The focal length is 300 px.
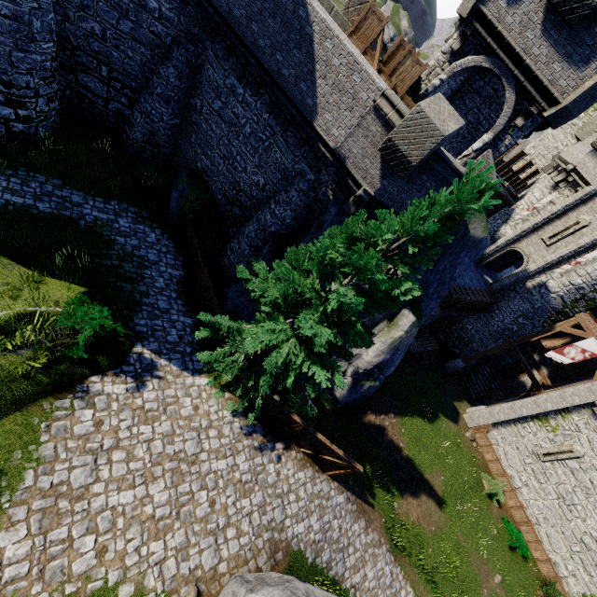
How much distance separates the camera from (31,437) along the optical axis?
680 centimetres

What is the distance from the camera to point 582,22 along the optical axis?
9938 mm

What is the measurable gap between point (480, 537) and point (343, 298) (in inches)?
808

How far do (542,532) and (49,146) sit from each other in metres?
35.2

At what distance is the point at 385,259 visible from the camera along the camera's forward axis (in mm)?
7926

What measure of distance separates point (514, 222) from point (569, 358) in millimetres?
10721

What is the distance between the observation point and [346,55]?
10195 mm

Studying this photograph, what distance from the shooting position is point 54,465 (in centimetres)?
684

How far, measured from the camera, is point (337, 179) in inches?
496

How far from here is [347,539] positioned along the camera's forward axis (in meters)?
12.2

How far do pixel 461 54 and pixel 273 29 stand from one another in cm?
761

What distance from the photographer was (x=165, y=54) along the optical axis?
13797 millimetres

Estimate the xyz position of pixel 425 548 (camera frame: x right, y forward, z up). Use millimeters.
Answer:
(6528, 15305, -12842)

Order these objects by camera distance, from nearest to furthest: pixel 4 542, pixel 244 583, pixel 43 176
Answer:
pixel 4 542 < pixel 244 583 < pixel 43 176

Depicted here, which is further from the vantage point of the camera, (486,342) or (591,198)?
(486,342)

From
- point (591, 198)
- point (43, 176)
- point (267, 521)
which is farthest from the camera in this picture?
point (591, 198)

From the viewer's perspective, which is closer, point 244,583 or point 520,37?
point 244,583

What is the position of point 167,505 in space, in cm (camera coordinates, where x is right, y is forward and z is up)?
(-348, 792, -548)

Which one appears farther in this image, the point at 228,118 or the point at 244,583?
the point at 228,118

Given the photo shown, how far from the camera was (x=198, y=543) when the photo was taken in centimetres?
792

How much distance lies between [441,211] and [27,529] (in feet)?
35.6

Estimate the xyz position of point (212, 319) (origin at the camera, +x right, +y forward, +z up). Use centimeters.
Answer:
(-257, 888, -62)

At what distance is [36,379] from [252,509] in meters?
7.18
